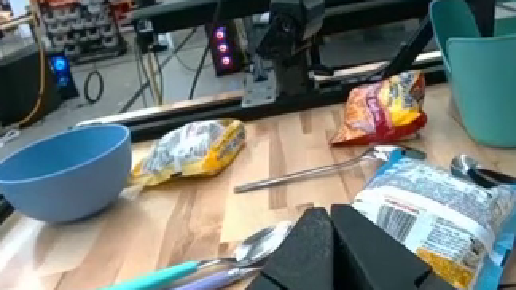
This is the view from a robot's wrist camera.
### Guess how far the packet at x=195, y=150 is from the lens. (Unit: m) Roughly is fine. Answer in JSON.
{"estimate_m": 0.57}

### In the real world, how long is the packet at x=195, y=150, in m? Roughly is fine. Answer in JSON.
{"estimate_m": 0.12}

